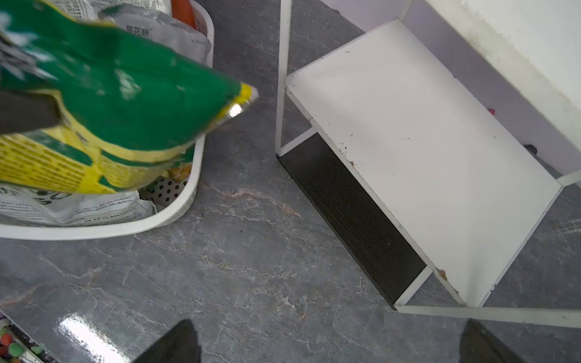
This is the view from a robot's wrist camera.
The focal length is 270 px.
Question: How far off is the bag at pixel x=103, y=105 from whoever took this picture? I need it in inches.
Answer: Somewhere near 4.8 inches.

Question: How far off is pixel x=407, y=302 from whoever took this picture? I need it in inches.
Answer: Somewhere near 15.5 inches.

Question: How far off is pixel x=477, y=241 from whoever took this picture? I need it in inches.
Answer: Somewhere near 10.0 inches.

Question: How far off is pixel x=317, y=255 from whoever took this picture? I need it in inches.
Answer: Somewhere near 16.2 inches.

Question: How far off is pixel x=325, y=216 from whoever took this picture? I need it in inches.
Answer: Somewhere near 16.7 inches.

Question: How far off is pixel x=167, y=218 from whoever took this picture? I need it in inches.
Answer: Somewhere near 13.1 inches.

